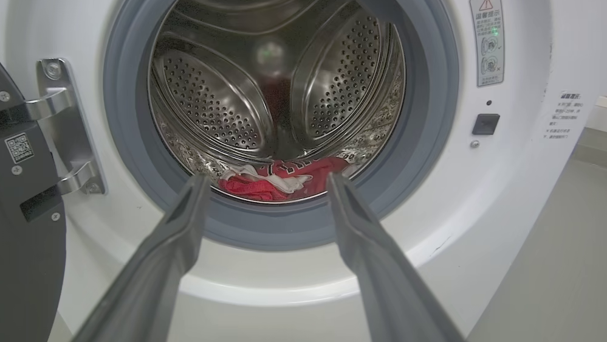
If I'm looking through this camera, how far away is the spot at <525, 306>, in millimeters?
698mm
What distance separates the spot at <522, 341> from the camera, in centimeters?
62.7cm
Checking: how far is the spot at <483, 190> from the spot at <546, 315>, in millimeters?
542mm
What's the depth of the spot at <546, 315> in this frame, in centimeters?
67.8cm
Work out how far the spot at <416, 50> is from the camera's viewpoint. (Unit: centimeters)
28.7cm
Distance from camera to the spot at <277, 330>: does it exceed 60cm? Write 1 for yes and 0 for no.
0
